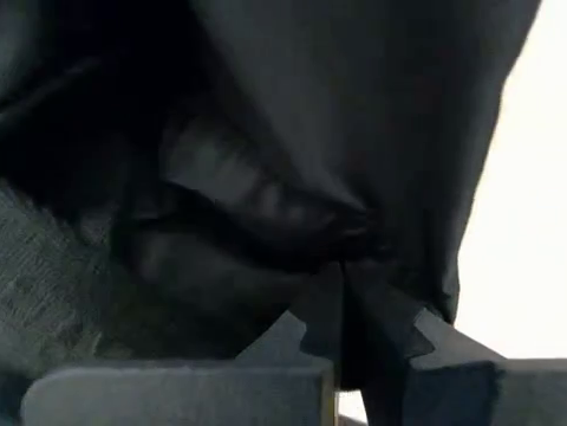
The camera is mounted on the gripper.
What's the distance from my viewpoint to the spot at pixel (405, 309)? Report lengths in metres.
0.073 meters

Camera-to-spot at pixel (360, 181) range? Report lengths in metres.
0.133 meters

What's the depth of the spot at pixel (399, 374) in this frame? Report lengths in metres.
0.060 meters

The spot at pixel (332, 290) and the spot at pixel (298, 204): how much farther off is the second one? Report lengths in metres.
0.054 meters

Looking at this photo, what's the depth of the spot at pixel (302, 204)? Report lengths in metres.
0.138 meters

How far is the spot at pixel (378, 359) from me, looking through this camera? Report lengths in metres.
0.072 meters

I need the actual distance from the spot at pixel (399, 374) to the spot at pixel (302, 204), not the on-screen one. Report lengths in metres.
0.084 meters

